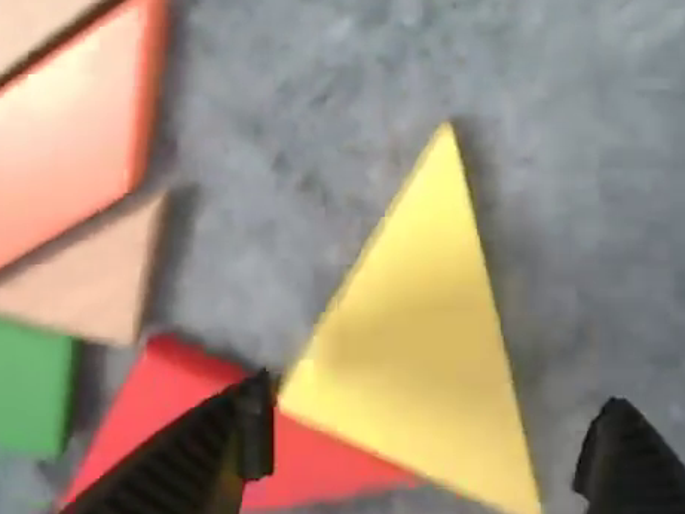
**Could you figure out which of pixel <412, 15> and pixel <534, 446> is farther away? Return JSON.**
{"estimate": "pixel <534, 446>"}

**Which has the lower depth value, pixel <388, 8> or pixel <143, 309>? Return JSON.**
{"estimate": "pixel <388, 8>"}

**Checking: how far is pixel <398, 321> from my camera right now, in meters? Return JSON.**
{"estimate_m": 0.135}

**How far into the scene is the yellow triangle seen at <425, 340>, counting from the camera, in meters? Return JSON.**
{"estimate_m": 0.136}

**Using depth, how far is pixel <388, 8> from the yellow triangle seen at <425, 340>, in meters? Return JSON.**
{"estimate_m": 0.063}

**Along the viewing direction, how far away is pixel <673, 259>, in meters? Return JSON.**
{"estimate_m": 0.136}

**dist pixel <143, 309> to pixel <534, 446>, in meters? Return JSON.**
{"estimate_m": 0.094}

